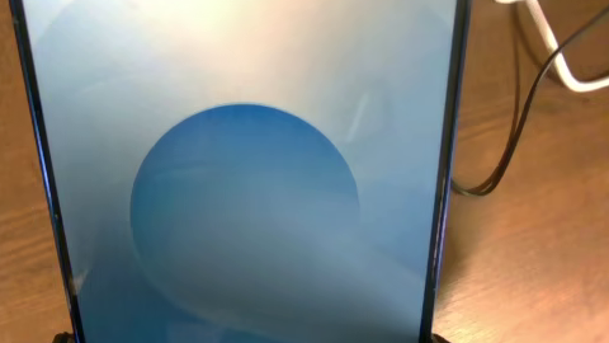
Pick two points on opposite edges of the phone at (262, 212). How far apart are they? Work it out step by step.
True size ~ 7.5 cm
Opposite edges: (51, 212), (445, 212)
Size in the image = 445 - 51 = 394 px
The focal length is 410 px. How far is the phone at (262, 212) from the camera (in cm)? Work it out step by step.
Depth = focal length * true size / size in the image = 410 * 7.5 / 394 = 7.8 cm
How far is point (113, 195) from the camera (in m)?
0.077
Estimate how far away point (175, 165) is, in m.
0.075
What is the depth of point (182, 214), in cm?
7.8
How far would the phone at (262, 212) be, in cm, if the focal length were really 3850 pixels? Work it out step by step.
Depth = focal length * true size / size in the image = 3850 * 7.5 / 394 = 73.3 cm
